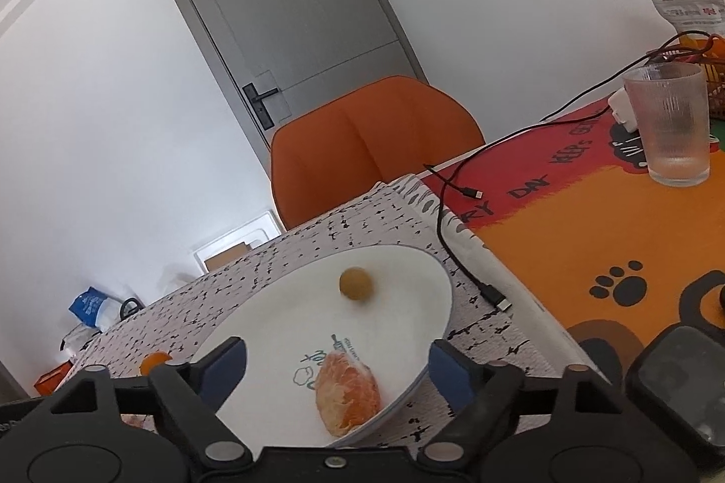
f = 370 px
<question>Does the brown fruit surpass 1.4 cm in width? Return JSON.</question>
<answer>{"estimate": true}</answer>
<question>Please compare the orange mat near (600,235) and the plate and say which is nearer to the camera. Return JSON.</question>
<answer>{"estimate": "orange mat"}</answer>
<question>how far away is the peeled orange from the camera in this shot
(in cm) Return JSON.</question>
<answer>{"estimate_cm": 18.6}</answer>
